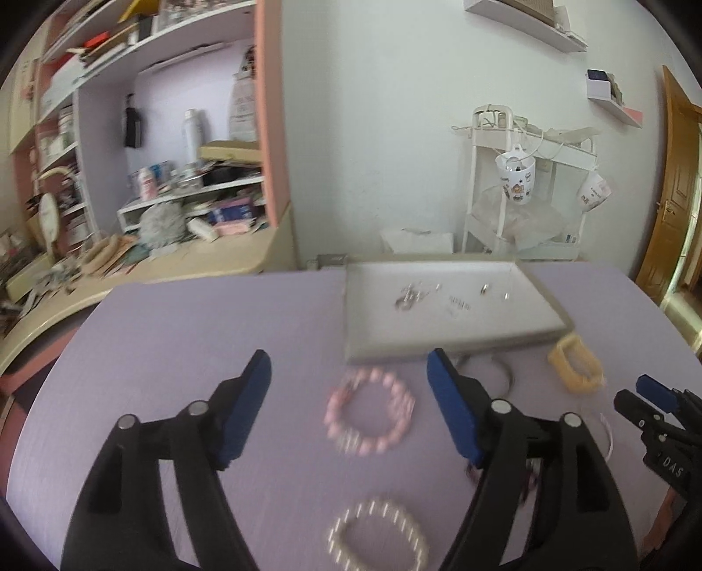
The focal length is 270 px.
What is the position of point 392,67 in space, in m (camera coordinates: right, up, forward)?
(0.126, 0.653, 0.601)

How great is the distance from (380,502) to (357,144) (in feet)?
2.738

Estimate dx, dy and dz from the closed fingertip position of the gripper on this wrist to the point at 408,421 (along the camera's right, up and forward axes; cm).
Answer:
(5.0, -8.0, 7.6)

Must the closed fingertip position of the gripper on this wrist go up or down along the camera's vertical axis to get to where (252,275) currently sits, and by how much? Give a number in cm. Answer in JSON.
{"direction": "up", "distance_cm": 5.4}

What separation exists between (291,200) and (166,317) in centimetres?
59.8

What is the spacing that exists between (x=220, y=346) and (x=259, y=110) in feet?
1.569

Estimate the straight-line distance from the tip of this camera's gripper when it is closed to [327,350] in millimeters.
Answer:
158

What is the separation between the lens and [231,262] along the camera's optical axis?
18.82 inches

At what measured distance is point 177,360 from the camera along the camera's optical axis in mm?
263

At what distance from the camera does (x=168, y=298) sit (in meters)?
0.367

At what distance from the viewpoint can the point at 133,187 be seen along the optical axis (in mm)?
593

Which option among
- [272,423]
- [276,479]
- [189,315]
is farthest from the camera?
[189,315]

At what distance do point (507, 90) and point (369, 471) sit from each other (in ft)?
3.518

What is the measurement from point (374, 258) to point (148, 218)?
0.549m

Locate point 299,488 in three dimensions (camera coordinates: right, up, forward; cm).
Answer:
(-3.8, -15.3, 16.0)

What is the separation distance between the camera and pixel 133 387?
22.1 centimetres

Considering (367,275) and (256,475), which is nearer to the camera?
(256,475)

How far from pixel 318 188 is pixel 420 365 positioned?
695mm

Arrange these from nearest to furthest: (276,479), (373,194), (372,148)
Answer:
(276,479) → (372,148) → (373,194)

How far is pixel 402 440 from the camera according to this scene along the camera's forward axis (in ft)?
0.641

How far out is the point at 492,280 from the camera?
1.267ft

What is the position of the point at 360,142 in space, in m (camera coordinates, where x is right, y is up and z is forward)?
(0.034, 0.440, 0.737)

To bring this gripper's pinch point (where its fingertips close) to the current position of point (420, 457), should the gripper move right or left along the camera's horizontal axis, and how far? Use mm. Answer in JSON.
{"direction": "right", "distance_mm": 58}

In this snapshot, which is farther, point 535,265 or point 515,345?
point 535,265

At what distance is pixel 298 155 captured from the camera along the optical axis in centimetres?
74.6

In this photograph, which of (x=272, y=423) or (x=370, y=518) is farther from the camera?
(x=272, y=423)

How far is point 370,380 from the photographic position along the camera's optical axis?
248 millimetres
